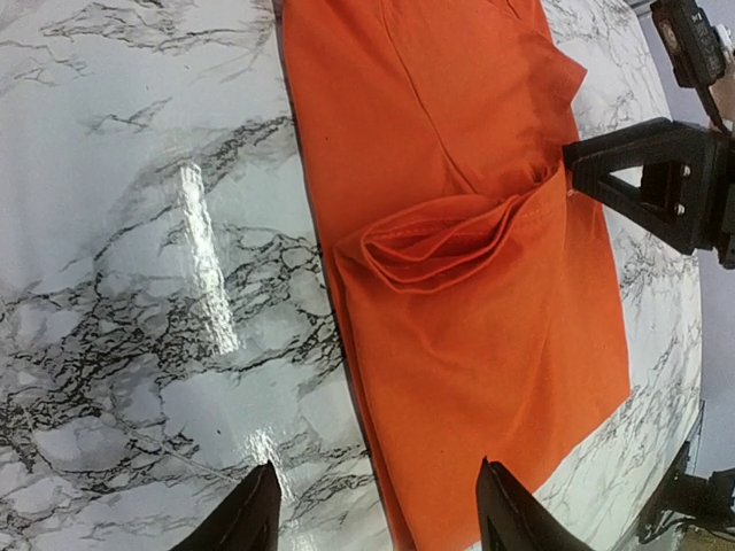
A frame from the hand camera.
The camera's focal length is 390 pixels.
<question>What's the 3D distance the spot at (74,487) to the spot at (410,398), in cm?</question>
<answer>about 15.2 cm</answer>
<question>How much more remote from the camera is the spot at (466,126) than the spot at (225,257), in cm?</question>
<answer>about 4.8 cm</answer>
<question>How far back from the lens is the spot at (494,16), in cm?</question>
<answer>about 20.7 cm</answer>
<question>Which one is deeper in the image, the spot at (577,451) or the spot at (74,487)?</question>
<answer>the spot at (577,451)</answer>
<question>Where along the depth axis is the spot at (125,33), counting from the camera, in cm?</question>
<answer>about 11.8 cm</answer>
